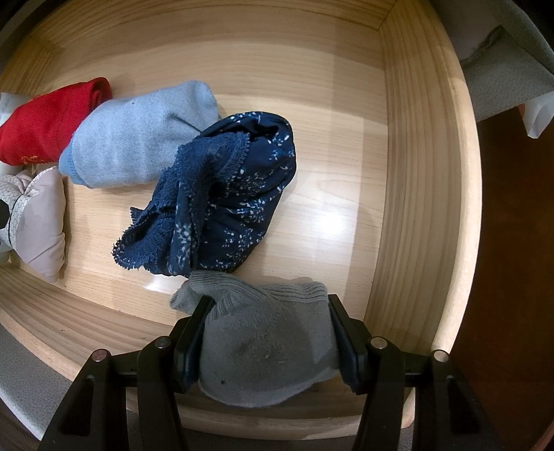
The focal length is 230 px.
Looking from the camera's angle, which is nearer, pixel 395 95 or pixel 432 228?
pixel 432 228

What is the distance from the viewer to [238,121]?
92mm

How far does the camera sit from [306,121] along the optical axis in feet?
0.402

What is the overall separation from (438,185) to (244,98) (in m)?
0.114

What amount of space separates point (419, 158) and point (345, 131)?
0.048 metres

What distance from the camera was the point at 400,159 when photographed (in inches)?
4.50

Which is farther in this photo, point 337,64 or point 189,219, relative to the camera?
point 337,64

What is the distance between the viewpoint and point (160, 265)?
8.3 centimetres

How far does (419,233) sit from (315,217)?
0.184 feet

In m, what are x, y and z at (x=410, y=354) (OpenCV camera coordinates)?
(0.052, 0.049, 0.066)

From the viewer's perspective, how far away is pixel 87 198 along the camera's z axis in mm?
115

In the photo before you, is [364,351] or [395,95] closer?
[364,351]

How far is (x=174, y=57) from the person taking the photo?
115 mm

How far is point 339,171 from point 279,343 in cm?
9.5

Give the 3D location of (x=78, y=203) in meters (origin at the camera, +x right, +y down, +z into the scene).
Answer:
(-0.138, -0.018, 0.113)

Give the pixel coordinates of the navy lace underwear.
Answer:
(226, 195)

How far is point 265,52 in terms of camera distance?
0.386 feet

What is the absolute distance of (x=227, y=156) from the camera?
0.086m
